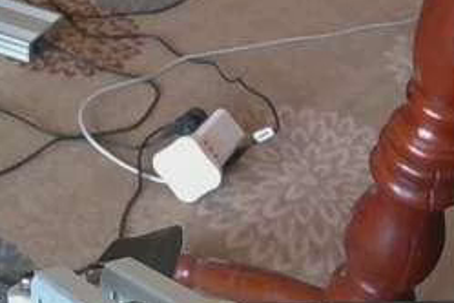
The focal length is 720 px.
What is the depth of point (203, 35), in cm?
167.4
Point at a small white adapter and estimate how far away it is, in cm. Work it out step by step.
Location: (190, 165)
Edges: (188, 135), (221, 182)
Span in pixels = sqrt((221 - 188)**2 + (182 - 135)**2) = 57 px
Physical span ~ 9.9 cm
Distance = focal length * physical span / span in pixels = 720 * 9.9 / 57 = 125.1 cm
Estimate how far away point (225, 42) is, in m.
1.670
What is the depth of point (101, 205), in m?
1.199
